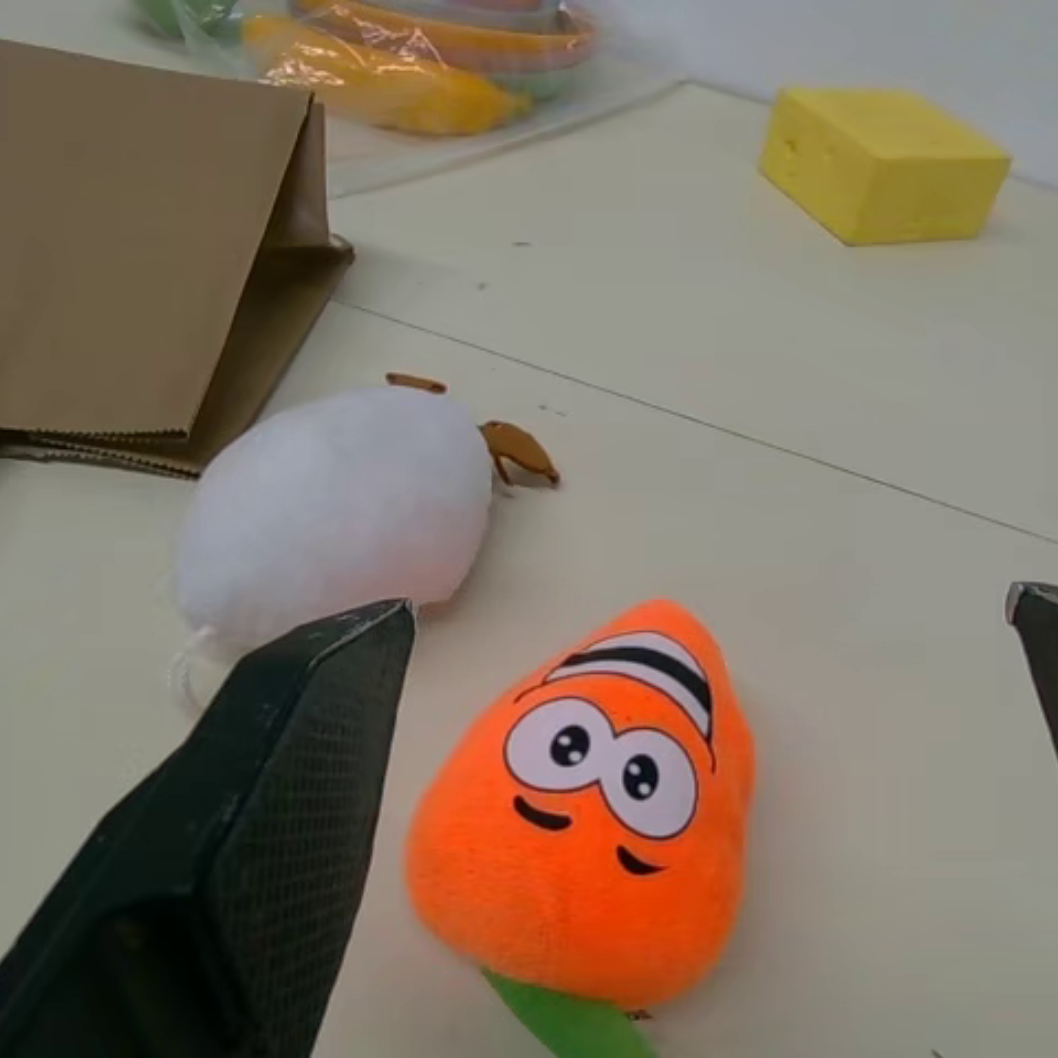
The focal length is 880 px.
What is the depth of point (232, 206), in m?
0.286
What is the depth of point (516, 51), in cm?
47.3
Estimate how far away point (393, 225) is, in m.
0.385
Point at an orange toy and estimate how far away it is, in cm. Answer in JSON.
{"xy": [600, 803], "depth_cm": 14.9}
